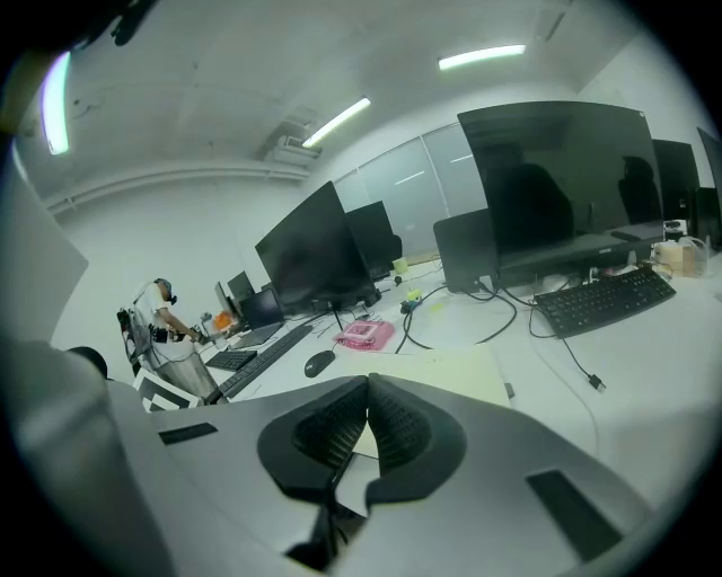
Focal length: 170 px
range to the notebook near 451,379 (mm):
257
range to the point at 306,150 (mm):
2824
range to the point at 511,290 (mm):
434
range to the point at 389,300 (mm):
754
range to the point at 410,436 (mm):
63
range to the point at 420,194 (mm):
2658
